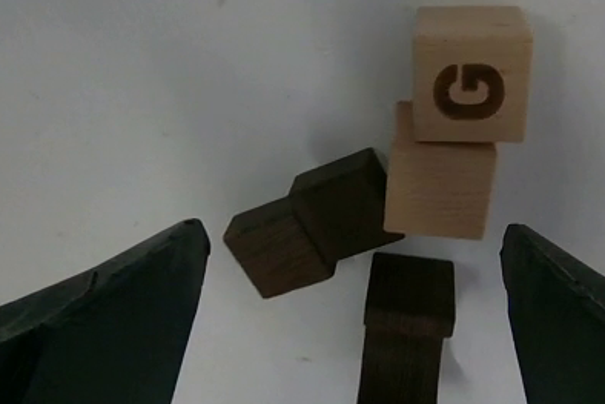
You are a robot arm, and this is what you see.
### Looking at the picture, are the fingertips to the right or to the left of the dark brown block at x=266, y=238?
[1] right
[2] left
[1]

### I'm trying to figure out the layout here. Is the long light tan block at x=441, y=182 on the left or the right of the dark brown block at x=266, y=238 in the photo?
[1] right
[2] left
[1]

